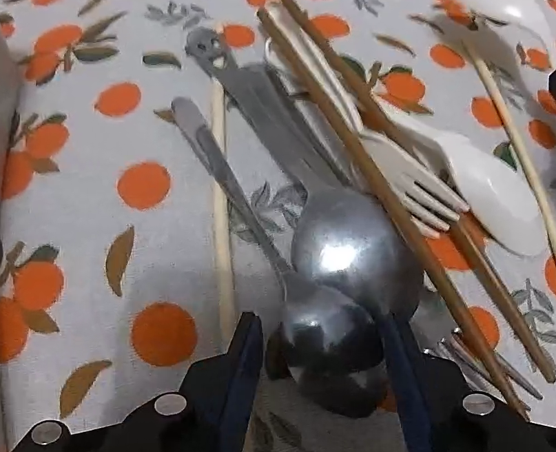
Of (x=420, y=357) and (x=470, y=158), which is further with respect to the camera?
(x=470, y=158)

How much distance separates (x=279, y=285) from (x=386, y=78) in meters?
0.12

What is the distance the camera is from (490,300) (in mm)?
142

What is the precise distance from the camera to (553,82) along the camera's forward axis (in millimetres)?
165

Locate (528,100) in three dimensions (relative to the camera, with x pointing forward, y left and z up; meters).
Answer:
(0.199, -0.138, 0.071)

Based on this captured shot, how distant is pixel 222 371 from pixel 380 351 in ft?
0.17

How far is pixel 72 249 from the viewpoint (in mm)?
140

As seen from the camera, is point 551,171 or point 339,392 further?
point 551,171

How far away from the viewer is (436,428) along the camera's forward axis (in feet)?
0.23

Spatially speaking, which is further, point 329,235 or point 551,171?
point 551,171

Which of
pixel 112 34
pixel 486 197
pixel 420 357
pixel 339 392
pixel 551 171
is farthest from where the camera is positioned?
pixel 112 34

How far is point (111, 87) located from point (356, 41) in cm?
12.5

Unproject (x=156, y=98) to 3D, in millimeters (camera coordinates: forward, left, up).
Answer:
(176, 54, 55)

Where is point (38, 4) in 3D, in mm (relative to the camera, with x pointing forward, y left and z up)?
(211, 156, 138)

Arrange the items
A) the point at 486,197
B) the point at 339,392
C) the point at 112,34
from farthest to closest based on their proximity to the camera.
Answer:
the point at 112,34, the point at 486,197, the point at 339,392

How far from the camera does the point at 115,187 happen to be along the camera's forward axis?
6.04 inches

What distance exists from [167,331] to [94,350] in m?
0.03

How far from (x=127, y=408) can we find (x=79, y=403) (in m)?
0.02

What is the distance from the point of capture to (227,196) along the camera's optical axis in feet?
0.51

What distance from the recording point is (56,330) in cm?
12.6

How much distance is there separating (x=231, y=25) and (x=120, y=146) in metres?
0.09

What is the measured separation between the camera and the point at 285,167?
6.40 inches

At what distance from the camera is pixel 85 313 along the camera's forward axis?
0.426ft
